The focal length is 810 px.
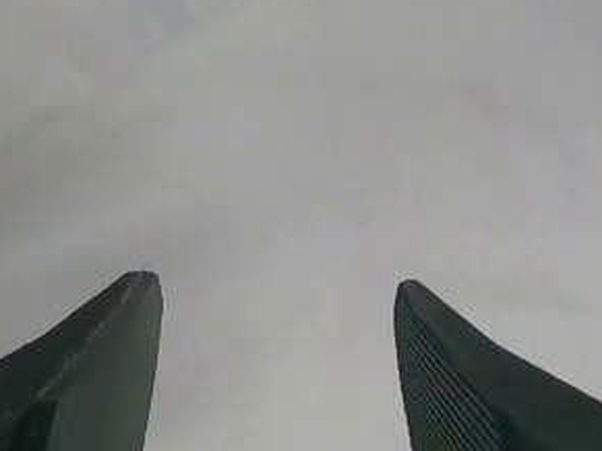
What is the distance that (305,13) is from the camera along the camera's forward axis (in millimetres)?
222

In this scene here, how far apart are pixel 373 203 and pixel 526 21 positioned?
0.234 feet

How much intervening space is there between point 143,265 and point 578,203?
142mm

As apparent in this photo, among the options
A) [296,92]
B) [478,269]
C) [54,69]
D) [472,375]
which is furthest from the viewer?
[478,269]

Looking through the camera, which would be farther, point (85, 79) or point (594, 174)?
point (594, 174)

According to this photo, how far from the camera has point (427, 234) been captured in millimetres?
254

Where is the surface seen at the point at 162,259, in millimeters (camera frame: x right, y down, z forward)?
(-39, 10, 231)

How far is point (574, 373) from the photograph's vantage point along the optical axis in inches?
11.39

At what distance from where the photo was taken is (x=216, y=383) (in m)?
0.25

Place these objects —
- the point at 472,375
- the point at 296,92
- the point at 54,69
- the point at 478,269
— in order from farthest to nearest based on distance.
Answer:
the point at 478,269
the point at 296,92
the point at 54,69
the point at 472,375

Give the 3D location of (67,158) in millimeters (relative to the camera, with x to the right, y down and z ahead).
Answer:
(-62, -18, 214)

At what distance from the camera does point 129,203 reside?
0.731ft

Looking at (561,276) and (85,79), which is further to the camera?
(561,276)

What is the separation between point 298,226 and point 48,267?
0.07m

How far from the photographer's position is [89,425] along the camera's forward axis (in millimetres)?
100

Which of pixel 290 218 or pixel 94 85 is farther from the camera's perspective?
pixel 290 218

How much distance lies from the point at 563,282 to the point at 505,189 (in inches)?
1.68

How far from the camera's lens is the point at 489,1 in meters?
0.24

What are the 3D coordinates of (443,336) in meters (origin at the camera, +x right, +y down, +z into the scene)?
(0.019, 0.015, 0.112)

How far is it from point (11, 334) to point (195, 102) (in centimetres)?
8.2

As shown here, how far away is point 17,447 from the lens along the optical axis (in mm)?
75

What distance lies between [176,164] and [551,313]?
5.47 inches

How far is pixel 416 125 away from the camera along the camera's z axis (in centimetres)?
24.2
